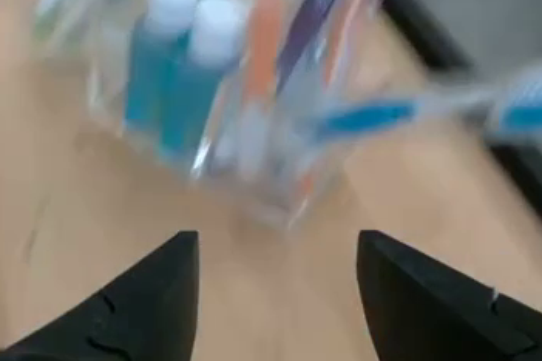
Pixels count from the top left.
### Left of the end effector or right of it, where's the cup at [195, 85]?
(A) right (B) left
B

### After a 3 inches push forward along its pointing axis, is the end effector still shy of the cup at [195, 85]?
(A) No (B) Yes
B

### In the gripper's camera frame: up or down to point at the cup at [195, 85]?
(A) up (B) down
A

